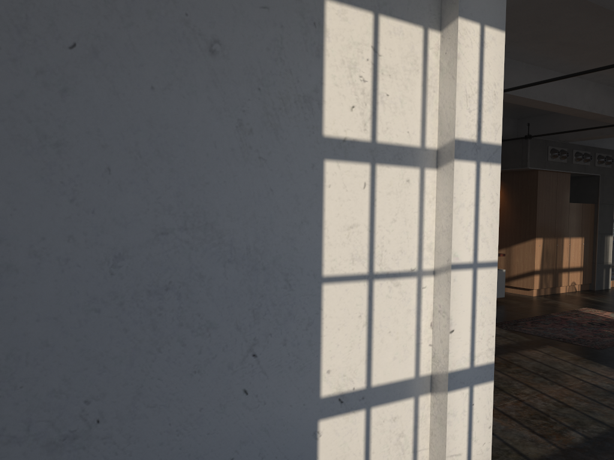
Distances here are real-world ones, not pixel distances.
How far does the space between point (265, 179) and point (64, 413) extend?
50.1 inches

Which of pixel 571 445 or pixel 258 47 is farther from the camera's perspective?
pixel 571 445

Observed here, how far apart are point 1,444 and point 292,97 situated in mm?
1856

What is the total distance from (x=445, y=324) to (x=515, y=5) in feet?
13.8

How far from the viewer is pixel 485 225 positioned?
315cm

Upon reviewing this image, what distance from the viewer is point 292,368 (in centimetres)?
261

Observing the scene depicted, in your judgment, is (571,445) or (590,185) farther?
(590,185)

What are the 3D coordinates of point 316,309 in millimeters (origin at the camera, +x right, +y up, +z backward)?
(-67, -345, -2674)

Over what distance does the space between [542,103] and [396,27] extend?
20.4ft

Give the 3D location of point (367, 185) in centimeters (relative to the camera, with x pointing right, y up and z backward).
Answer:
(20, 30, -282)

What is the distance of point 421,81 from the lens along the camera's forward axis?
2.99 m

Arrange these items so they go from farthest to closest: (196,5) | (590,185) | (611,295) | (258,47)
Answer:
(590,185)
(611,295)
(258,47)
(196,5)

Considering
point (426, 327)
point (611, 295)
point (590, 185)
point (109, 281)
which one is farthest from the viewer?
point (590, 185)

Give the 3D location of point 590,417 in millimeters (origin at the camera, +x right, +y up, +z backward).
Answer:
(2219, -1500, -4516)

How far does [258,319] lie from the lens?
8.19 feet

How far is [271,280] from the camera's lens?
2.52m

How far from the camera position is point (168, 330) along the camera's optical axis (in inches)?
88.9

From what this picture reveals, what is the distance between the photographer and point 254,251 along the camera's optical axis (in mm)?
2465

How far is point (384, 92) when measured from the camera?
285cm

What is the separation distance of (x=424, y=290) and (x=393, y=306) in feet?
0.79

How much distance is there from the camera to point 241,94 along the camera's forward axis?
239 centimetres

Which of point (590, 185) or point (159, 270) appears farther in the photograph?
point (590, 185)

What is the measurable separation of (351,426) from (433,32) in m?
2.25
